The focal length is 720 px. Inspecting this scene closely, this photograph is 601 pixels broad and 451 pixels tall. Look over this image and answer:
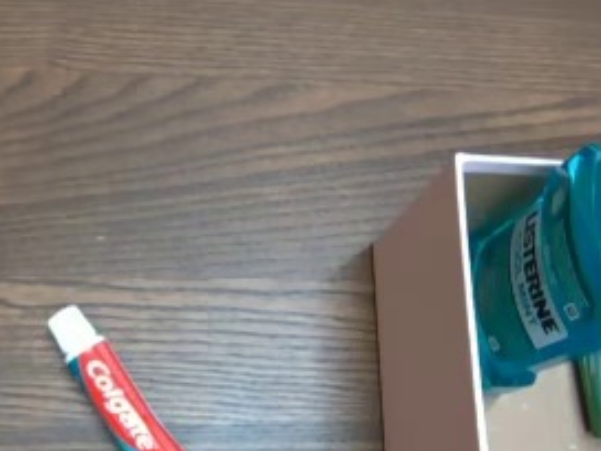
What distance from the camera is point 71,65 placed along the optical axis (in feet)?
1.271

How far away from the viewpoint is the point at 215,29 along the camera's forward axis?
41.7 centimetres

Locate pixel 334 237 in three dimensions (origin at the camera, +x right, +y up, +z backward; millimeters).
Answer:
(17, -7, -386)

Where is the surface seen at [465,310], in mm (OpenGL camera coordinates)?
(59, -31, -269)

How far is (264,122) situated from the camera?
15.82 inches

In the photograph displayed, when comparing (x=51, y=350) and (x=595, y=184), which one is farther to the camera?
(x=51, y=350)

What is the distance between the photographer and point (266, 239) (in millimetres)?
376

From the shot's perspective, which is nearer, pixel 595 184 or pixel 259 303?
pixel 595 184

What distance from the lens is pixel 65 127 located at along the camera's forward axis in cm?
37.3

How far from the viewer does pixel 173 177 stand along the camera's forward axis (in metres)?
0.376

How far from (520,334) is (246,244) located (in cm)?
14.0

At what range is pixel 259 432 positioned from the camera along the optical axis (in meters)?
0.338

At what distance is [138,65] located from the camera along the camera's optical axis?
39.7cm

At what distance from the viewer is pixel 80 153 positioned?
1.212 feet

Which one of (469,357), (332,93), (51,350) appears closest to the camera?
(469,357)

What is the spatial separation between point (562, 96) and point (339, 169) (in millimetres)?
151

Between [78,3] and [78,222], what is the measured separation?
134 mm

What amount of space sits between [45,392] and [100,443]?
3.5cm

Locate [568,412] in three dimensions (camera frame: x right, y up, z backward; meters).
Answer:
(0.135, -0.096, -0.377)

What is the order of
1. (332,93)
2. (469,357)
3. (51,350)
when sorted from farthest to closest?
(332,93) > (51,350) > (469,357)

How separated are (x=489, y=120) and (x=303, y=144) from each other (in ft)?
0.372

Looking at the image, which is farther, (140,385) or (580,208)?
(140,385)
